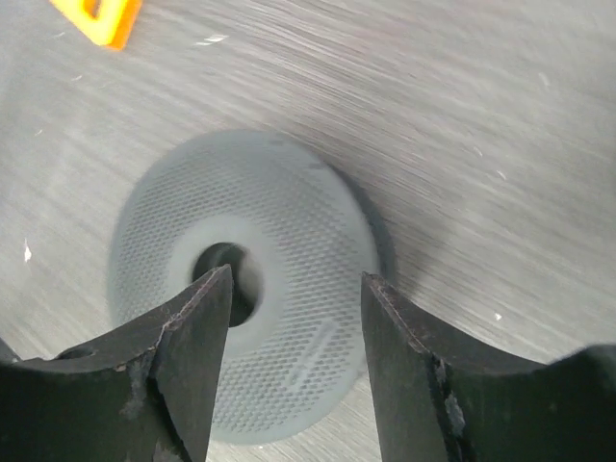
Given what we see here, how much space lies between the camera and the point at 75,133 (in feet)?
1.330

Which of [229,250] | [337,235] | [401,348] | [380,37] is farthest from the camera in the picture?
[380,37]

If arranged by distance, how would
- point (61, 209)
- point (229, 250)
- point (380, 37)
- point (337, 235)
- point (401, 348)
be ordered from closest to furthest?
point (401, 348)
point (337, 235)
point (229, 250)
point (380, 37)
point (61, 209)

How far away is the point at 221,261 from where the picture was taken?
0.891 ft

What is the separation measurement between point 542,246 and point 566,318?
0.045 meters

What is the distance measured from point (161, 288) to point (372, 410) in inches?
6.72

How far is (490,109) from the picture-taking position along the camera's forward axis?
0.892 feet

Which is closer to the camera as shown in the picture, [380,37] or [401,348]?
[401,348]

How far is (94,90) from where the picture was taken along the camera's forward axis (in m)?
0.398

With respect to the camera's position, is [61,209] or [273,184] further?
[61,209]

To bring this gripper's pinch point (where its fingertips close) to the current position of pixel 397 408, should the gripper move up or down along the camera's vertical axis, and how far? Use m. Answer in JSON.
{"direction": "down", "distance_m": 0.020}

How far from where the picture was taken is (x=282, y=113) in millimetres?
325

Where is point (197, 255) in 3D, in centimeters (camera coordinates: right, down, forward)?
(-7.3, 1.6, 27.3)

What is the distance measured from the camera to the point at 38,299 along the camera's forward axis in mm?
419

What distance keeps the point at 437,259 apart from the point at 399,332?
0.203 meters

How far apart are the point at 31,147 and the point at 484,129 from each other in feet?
1.427

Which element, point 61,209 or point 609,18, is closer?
point 609,18

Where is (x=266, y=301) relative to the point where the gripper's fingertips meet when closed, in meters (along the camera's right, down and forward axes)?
(-0.021, 0.026, 0.104)

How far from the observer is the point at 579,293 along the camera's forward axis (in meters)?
0.251

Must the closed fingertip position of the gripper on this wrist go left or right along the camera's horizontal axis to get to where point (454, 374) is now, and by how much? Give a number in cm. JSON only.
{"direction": "right", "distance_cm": 2.6}

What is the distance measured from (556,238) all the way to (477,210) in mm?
49

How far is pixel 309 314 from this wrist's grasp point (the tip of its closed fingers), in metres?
0.101

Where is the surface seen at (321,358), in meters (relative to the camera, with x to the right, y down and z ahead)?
(0.008, 0.074, 0.242)

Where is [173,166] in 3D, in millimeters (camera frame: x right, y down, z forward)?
(-91, -43, 281)

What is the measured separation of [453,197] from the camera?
0.913ft

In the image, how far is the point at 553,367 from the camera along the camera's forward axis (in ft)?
0.133
